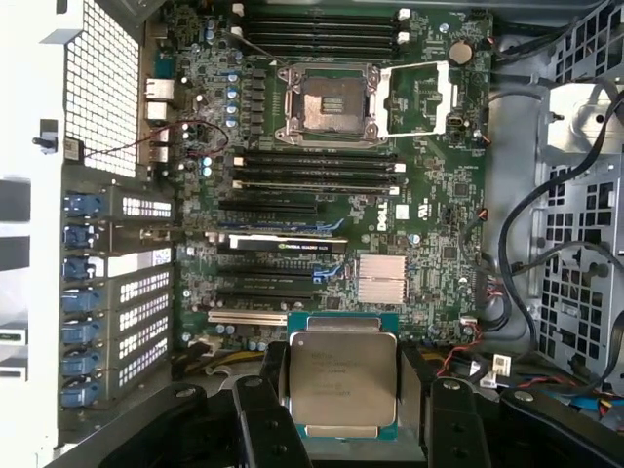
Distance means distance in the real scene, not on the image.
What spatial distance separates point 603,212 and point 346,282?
210mm

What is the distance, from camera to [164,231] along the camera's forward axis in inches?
12.44

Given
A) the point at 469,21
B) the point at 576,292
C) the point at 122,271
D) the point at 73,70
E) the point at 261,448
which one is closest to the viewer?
the point at 261,448

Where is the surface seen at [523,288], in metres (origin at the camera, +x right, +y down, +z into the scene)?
(0.203, 0.048, 0.370)

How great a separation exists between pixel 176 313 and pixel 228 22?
275 millimetres

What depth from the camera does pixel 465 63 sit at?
0.348m

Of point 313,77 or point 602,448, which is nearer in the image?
point 602,448

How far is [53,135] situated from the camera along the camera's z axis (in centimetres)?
21.0

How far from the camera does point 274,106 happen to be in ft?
1.165

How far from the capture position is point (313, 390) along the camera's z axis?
0.155 meters

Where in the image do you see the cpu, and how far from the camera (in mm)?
(341, 378), 154 mm

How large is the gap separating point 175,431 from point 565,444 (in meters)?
0.094

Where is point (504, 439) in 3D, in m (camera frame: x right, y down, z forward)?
(0.052, 0.055, 0.104)

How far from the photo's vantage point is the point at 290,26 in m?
0.351

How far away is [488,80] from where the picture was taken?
13.86 inches

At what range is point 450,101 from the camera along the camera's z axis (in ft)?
1.043

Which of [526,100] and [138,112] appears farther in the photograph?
[526,100]

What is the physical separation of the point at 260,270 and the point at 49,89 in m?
0.208
